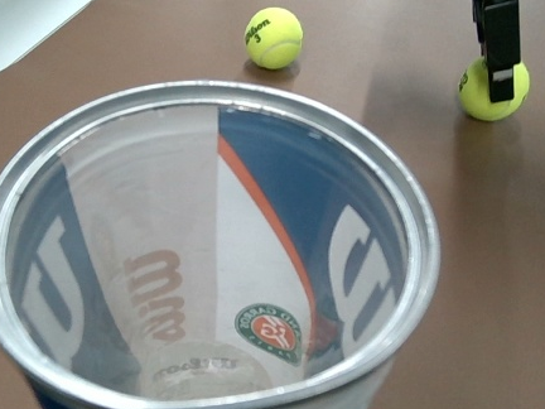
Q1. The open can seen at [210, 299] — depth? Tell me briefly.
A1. 6 inches or so.

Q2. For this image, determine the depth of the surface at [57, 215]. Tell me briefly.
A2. It's 4 inches away.

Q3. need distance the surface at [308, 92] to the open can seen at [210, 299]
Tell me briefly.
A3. The distance is about 17 inches.

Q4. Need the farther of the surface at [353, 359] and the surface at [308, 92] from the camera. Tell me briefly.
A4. It's the surface at [308, 92].

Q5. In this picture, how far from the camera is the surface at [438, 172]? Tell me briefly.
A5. I'd say 19 inches.

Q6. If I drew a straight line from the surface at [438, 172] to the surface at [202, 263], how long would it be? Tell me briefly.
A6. The distance is about 15 inches.

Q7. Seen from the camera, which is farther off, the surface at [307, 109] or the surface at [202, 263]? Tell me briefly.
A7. My answer is the surface at [202, 263].

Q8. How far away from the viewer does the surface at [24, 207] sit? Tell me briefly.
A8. It's roughly 4 inches from the lens.

